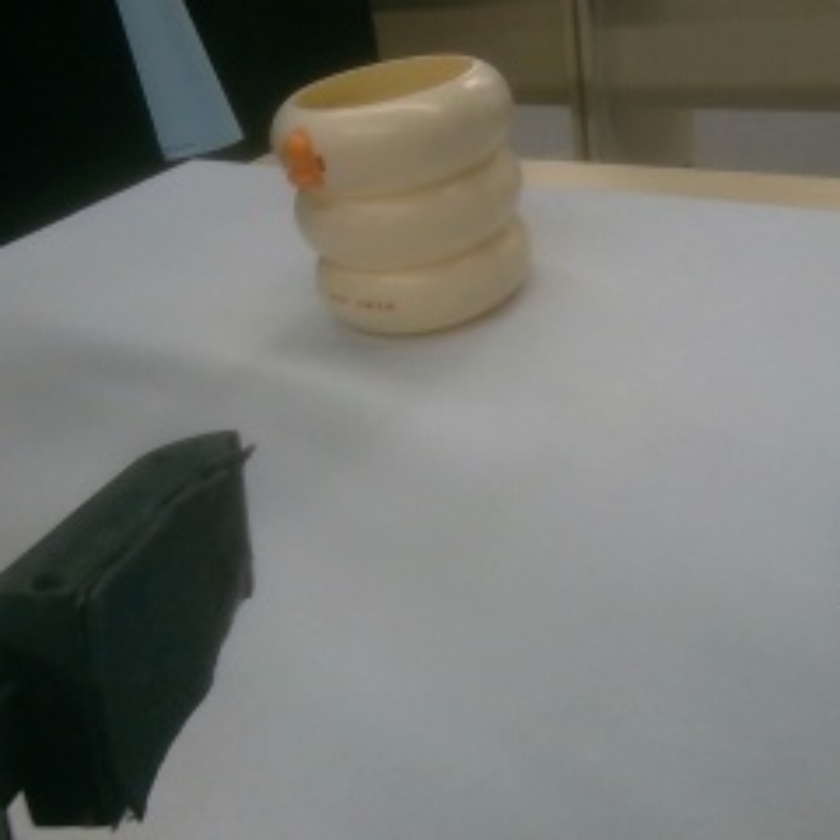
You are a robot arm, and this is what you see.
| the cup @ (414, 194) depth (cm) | 30.4 |
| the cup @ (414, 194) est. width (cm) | 9.8 |
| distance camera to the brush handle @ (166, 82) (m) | 0.276 |
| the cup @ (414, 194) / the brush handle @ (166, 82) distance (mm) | 98 |
